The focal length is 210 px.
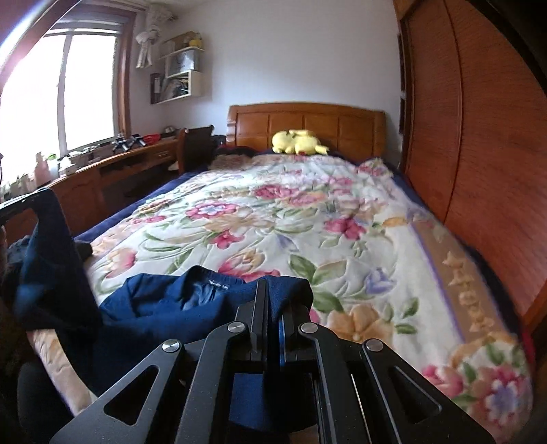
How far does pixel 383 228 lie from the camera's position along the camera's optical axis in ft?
2.119

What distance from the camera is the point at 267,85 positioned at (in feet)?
5.192

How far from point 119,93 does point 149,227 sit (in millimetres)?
1667

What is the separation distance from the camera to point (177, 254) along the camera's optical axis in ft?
1.906

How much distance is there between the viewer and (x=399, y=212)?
0.704 m

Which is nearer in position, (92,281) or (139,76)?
(92,281)

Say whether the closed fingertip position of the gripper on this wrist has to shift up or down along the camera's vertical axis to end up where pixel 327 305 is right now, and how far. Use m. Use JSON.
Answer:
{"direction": "down", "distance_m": 0.117}

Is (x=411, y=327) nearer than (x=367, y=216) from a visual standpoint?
Yes

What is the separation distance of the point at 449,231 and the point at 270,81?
179.0cm

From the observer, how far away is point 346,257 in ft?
1.853

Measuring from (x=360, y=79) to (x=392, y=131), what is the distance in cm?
54.6

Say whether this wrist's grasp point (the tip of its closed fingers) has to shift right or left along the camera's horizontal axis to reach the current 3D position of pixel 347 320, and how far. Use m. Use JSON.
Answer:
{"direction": "right", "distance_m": 0.147}

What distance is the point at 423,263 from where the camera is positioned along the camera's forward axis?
45.9 cm

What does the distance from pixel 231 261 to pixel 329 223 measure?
0.378 m

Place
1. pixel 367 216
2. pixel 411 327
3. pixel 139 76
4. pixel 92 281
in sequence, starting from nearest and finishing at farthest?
pixel 411 327, pixel 92 281, pixel 367 216, pixel 139 76

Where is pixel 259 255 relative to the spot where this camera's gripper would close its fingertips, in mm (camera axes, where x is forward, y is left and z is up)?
(455, 37, -28)

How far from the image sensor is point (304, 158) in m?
1.558

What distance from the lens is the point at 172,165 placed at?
168.0 centimetres

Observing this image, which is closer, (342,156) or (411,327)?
(411,327)

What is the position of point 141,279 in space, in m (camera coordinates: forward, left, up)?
(0.440, 0.320, -0.116)

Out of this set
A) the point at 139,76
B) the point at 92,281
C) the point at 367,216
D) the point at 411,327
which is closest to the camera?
the point at 411,327

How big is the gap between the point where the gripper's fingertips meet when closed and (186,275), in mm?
390

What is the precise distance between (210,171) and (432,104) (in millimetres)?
1466

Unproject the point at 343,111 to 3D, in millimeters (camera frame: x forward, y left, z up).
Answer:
(1531, -603, 1032)

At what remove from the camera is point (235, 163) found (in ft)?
5.118

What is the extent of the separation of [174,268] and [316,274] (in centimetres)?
37.3

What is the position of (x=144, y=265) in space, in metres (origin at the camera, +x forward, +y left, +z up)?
(0.522, 0.365, -0.095)
